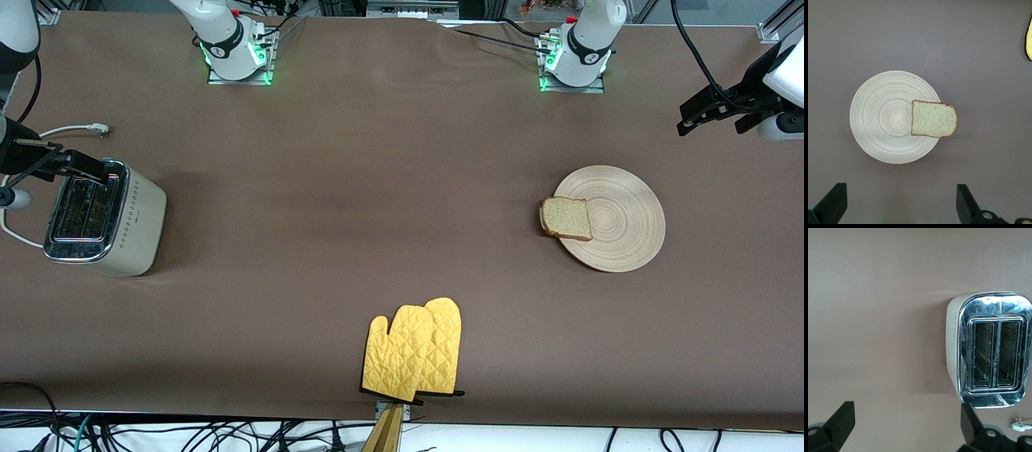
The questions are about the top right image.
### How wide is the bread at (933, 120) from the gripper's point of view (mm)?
approx. 139 mm

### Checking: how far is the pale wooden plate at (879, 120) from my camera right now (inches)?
approx. 24.3 in

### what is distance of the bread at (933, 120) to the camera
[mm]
approx. 574 mm

